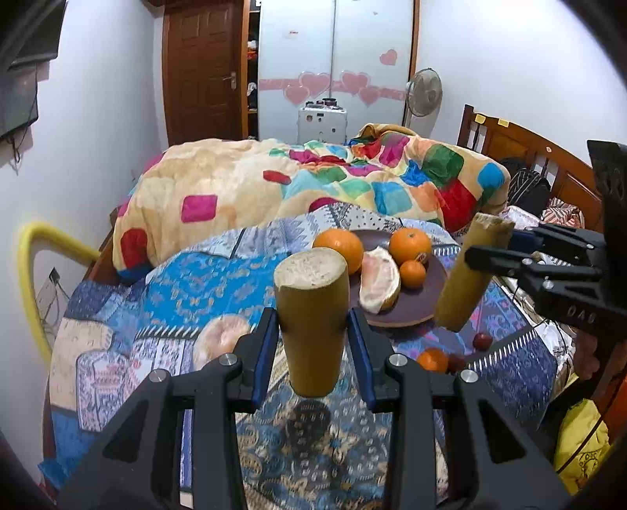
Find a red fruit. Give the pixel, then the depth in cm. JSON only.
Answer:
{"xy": [481, 341], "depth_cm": 22.4}

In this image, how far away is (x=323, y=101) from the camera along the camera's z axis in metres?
1.60

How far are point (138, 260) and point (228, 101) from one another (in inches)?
88.33

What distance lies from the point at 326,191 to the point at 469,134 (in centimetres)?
149.1

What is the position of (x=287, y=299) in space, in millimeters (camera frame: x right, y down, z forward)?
(-12, 20, 103)

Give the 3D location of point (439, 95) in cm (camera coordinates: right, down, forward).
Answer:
(98.7, -124.9, 141.5)

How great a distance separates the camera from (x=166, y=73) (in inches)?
64.02

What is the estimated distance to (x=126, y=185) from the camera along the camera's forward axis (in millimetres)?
1443

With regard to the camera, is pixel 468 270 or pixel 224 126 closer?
pixel 468 270

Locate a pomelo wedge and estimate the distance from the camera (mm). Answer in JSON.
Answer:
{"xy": [379, 283], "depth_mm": 284}

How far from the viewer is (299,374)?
13.4 centimetres

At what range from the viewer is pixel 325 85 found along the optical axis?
169.6 centimetres

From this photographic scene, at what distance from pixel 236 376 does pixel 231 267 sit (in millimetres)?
273

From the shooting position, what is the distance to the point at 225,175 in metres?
0.64

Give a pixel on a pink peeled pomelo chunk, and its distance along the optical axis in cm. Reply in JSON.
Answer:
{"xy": [220, 337], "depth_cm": 22.7}

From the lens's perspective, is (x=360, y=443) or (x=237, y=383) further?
(x=360, y=443)

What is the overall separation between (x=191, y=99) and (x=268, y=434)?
9.131 feet

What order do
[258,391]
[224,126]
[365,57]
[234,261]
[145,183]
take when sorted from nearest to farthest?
[258,391] < [234,261] < [145,183] < [365,57] < [224,126]

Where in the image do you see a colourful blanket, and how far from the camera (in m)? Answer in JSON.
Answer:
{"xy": [313, 184], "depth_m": 0.574}

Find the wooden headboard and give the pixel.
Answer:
(529, 153)

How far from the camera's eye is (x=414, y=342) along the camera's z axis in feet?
0.79

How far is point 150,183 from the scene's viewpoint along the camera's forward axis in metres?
0.56

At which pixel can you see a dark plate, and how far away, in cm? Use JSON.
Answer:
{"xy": [415, 310], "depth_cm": 26.8}
